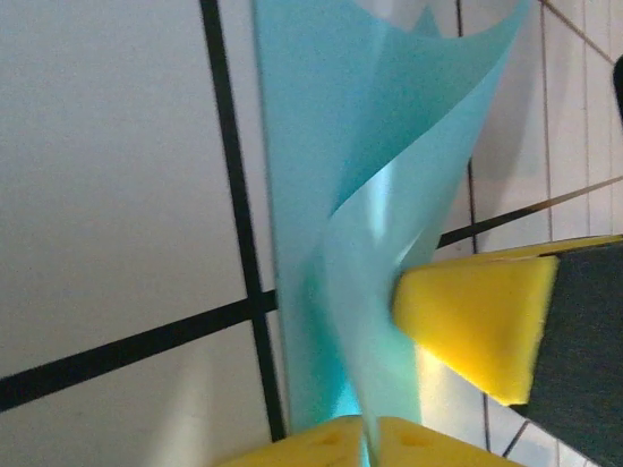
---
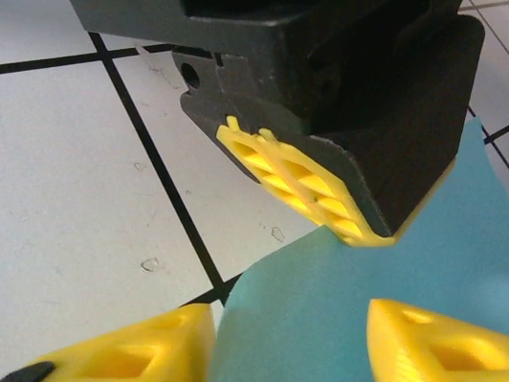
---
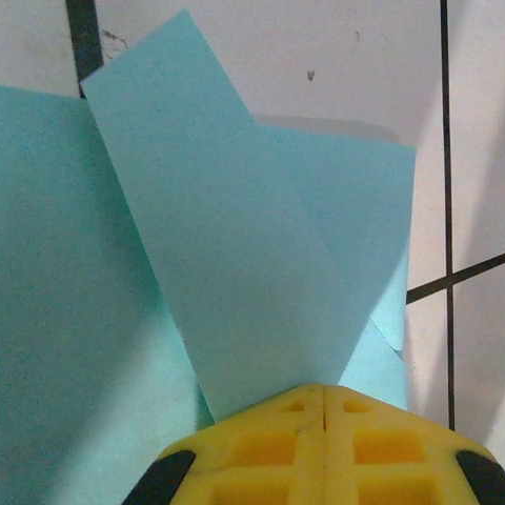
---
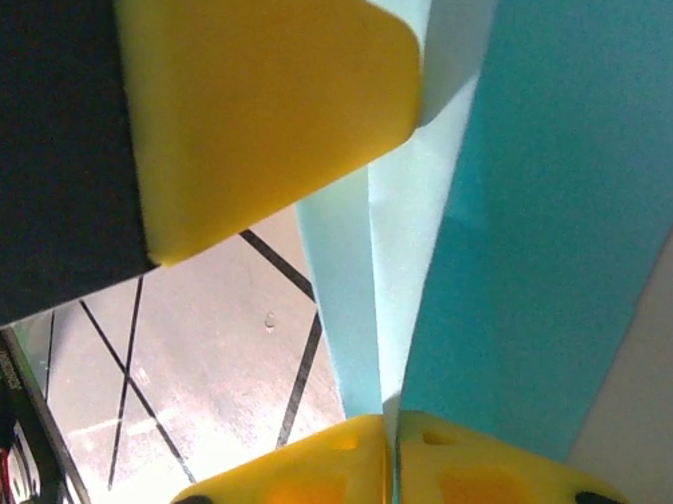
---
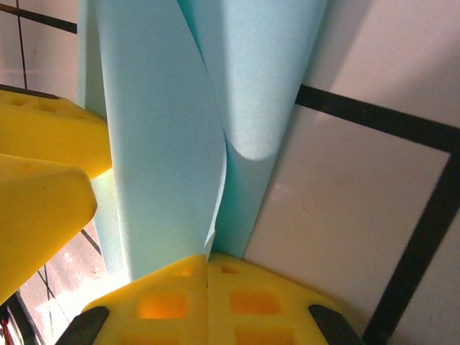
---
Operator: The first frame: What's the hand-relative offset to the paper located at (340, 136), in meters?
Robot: 0.006 left; 0.055 up; 0.036 forward
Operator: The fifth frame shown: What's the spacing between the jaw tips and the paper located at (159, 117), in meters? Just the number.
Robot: 0.046
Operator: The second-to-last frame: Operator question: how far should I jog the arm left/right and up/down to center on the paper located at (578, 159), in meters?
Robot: 0.031 right; 0.046 up
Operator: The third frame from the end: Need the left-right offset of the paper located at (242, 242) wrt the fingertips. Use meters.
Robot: 0.014 left
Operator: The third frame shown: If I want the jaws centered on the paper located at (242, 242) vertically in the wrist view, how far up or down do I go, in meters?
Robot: 0.041 up
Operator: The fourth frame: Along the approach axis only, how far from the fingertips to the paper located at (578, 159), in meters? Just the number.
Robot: 0.015
